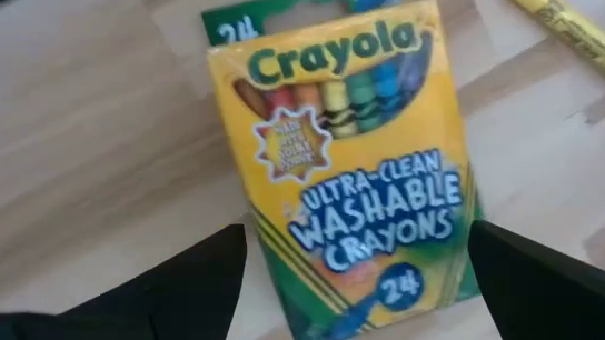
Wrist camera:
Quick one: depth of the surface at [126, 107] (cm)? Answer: It's 13.5 cm away.
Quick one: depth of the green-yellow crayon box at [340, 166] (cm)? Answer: It's 10.1 cm away.
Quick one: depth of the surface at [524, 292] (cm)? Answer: It's 7.8 cm away.
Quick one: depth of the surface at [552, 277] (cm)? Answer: It's 7.0 cm away.
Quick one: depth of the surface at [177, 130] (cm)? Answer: It's 13.8 cm away.
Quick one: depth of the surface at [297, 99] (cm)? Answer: It's 9.8 cm away.
